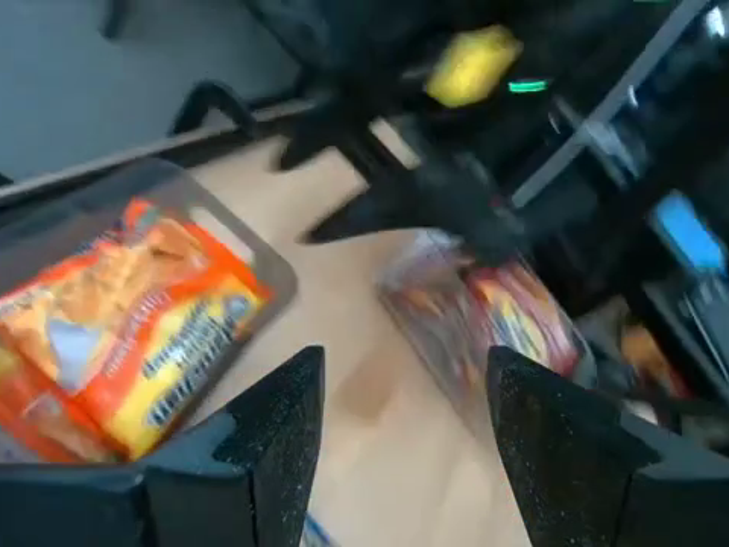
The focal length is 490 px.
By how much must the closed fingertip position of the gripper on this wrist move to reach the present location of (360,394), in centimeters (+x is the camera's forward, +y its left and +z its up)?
(32.9, 1.2, -8.8)

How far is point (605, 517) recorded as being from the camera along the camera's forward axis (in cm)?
6.2

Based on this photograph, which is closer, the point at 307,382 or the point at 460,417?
the point at 307,382

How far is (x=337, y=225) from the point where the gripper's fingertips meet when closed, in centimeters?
15.9

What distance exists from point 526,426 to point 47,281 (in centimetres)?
25.3

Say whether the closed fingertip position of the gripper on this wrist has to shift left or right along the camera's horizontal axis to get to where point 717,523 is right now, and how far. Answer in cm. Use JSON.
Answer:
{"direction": "right", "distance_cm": 2.4}

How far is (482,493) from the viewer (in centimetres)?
46.5

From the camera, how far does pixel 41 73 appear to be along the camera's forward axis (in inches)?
58.26

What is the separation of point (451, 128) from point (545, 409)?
0.180 meters

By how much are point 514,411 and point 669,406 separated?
25.95 inches

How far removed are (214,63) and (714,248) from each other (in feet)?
6.394

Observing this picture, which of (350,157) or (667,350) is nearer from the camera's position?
(350,157)

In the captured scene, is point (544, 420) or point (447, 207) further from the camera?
point (447, 207)

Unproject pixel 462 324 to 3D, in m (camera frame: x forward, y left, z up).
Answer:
(0.491, -0.097, -0.051)

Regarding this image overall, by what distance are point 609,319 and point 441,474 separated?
2.511 ft

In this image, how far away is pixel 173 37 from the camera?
79.61 inches

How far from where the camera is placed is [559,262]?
0.608 meters

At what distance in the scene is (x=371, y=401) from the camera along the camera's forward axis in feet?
1.451

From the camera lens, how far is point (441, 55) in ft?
0.668

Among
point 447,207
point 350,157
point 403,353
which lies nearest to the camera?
point 447,207

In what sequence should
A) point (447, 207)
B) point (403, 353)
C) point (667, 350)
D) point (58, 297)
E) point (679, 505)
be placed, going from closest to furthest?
point (679, 505) < point (447, 207) < point (58, 297) < point (403, 353) < point (667, 350)

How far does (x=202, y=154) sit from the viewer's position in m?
0.471

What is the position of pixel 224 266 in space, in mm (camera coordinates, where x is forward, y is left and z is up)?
(292, 84, 4)

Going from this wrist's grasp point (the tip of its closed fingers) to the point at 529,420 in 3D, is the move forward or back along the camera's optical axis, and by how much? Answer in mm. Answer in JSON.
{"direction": "back", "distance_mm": 27}

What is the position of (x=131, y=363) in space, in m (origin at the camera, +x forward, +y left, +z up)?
(0.253, 0.121, -0.047)

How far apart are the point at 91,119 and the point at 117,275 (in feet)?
4.973

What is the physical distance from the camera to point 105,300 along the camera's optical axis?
10.01 inches
